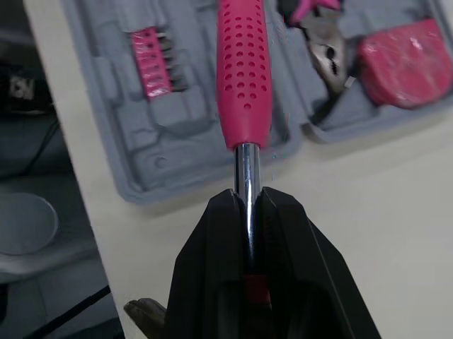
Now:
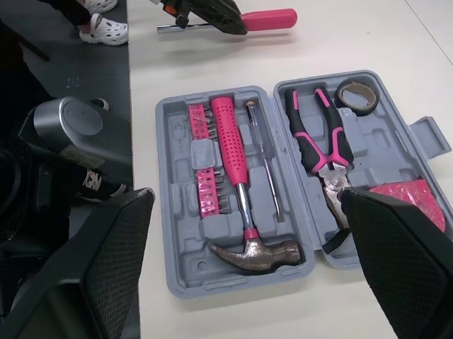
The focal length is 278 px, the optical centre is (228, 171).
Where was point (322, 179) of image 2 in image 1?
[305, 30]
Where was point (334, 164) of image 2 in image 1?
[320, 8]
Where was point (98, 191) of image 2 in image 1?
[32, 100]
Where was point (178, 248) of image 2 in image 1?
[123, 144]
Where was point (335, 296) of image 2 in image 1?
[322, 175]
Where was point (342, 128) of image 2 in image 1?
out of view
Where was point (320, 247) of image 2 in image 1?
[307, 120]
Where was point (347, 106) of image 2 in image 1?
out of view
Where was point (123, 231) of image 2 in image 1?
on the gripper
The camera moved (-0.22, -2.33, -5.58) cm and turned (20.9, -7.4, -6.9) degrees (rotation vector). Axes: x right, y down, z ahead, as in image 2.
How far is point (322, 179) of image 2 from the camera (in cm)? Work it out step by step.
Match in image 1: (305, 30)
Lens distortion: small
Without the rotation = (305, 30) rotated by (-20.9, 7.4, 6.9) degrees = (345, 150)
Shift in y = 150 − 179 = -29 px
Pixels from centre = 150 − 171 = -21 px
Depth = (focal length × move down − pixels from centre × move ahead) / shift = (278 × (-2.33) − (-21) × (-5.58)) / (-29) = (-647.74 − 117.18) / (-29) = -764.92 / (-29) = 26.4 cm
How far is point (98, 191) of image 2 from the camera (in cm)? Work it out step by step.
Match in image 1: (32, 100)
Lens distortion: small
Without the rotation = (32, 100) rotated by (-20.9, 7.4, 6.9) degrees = (90, 186)
Shift in x = 90 − 98 = -8 px, too small to triangulate
Depth ≈ 92.6 cm
